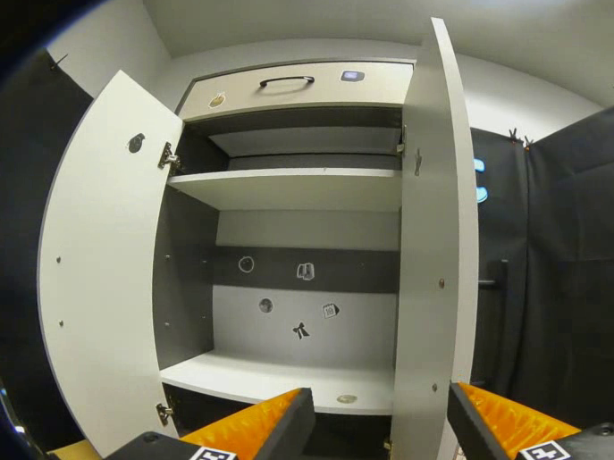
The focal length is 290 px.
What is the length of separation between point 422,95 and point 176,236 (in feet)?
1.903

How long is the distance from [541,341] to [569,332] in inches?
5.94

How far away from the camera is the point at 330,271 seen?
74.0cm

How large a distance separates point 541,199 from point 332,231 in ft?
2.999

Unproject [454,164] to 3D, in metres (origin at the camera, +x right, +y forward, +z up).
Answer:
(0.108, 0.191, 0.059)

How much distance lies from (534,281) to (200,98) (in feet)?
4.310

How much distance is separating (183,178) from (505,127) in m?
1.510

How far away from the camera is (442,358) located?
6.88 inches

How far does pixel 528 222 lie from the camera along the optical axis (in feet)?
3.136

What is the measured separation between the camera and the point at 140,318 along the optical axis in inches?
18.50

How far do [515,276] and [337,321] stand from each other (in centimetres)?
78.7

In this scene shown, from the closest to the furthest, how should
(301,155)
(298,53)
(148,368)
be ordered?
(148,368) < (301,155) < (298,53)

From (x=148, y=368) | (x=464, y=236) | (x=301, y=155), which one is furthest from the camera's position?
(x=301, y=155)

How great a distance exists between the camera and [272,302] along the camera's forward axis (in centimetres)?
75.2

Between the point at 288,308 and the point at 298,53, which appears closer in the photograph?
the point at 288,308

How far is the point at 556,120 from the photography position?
1321 mm

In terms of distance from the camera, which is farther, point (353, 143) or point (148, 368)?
point (353, 143)

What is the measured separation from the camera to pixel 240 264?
31.10 inches

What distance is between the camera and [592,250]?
1.933ft

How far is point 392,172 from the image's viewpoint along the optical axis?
19.17 inches

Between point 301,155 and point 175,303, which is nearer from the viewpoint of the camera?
point 175,303

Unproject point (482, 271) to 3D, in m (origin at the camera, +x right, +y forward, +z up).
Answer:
(0.672, 0.945, -0.171)

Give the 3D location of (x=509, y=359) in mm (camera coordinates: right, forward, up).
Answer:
(811, 840, -600)
